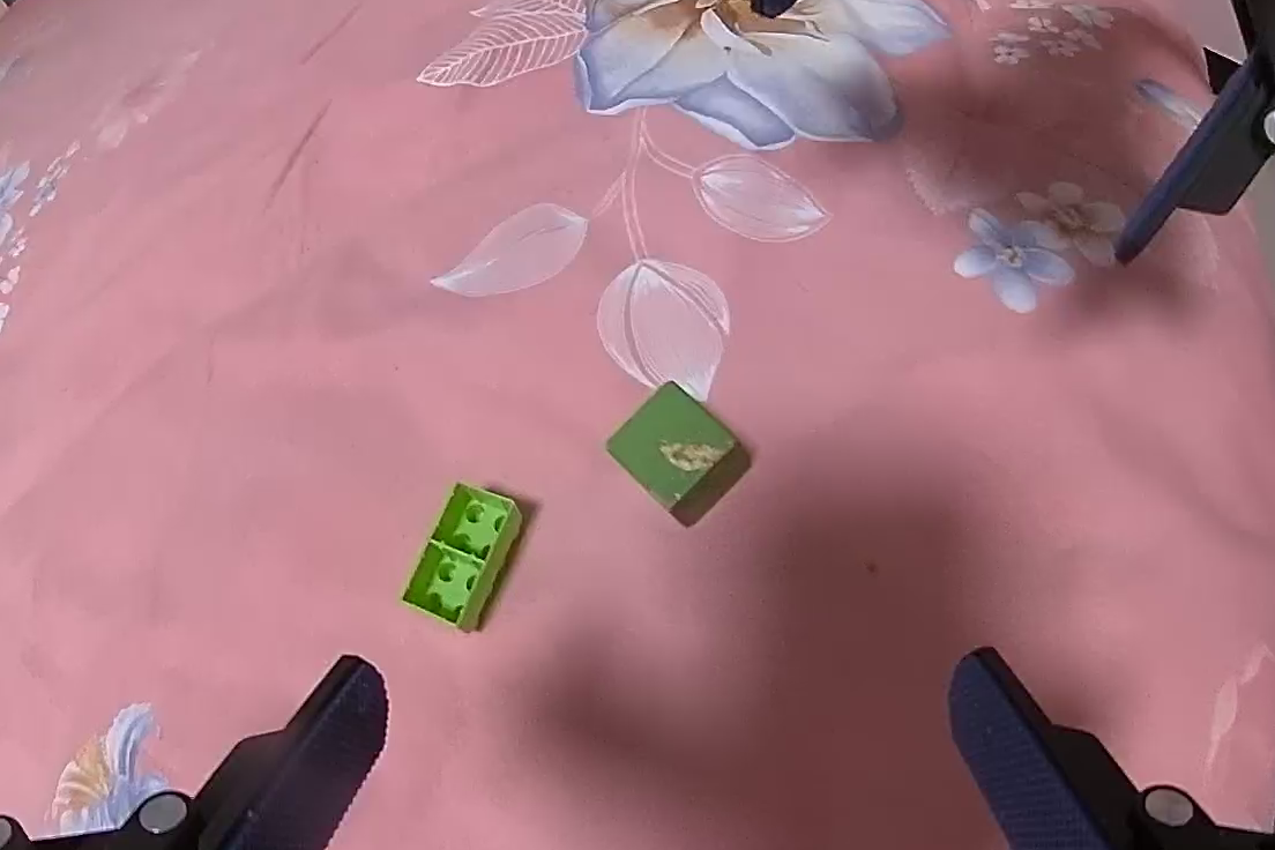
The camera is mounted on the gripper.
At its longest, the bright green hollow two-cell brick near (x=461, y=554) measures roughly 4 cm.
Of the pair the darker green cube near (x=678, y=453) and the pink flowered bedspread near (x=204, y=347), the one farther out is the pink flowered bedspread.
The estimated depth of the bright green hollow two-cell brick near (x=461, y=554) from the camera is 21 cm.
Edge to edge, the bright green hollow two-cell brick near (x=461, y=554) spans 3 cm.
